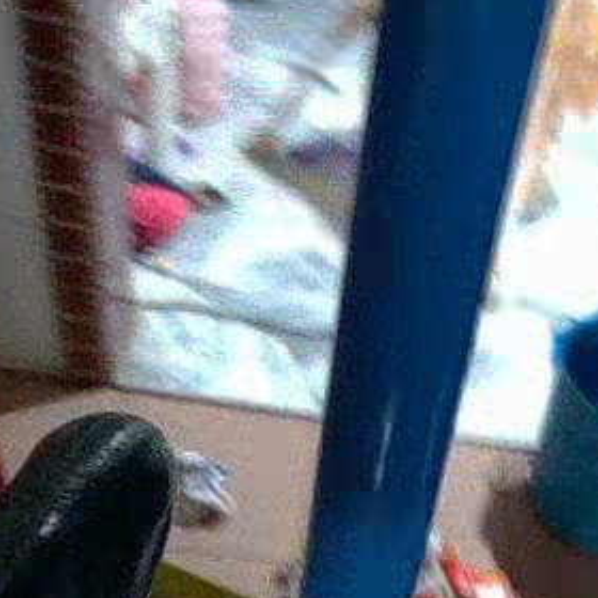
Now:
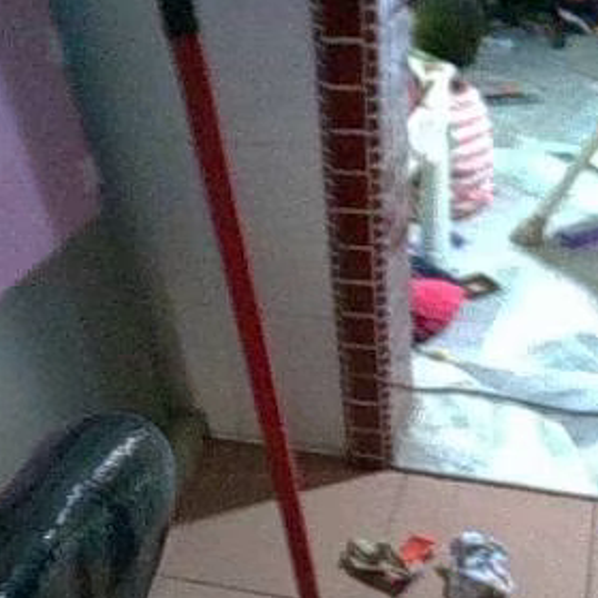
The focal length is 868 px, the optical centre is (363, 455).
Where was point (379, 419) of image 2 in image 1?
[92, 335]
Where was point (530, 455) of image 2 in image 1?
[253, 374]
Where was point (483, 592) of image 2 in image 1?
[203, 512]
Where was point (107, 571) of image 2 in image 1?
on the gripper
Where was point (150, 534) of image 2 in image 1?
on the gripper
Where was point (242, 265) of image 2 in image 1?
out of view
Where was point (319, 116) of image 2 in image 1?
out of view
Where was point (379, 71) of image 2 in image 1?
out of view
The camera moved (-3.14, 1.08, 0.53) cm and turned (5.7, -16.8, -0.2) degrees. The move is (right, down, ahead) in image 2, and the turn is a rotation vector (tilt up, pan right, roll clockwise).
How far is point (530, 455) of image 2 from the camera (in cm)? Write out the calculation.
Same point in image 1: (253, 374)
Lens distortion: small
Corrected for the turn = (253, 374) rotated by (-5.7, 16.8, 0.2) degrees = (510, 461)
Shift in x = 510 - 530 = -20 px
Pixels from centre = 510 - 363 = 147 px
Depth = (focal length * move right - pixels from centre * move ahead) / shift = (868 * (-3.14) - 147 * 0.53) / (-20) = (-2725.52 - 77.91) / (-20) = -2803.43 / (-20) = 140.2 cm
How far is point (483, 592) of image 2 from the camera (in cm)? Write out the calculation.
Same point in image 1: (203, 512)
Lens distortion: small
Corrected for the turn = (203, 512) rotated by (-5.7, 16.8, 0.2) degrees = (459, 599)
Shift in x = 459 - 483 = -24 px
Pixels from centre = 459 - 363 = 96 px
Depth = (focal length * move right - pixels from centre * move ahead) / shift = (868 * (-3.14) - 96 * 0.53) / (-24) = (-2725.52 - 50.88) / (-24) = -2776.4 / (-24) = 115.7 cm
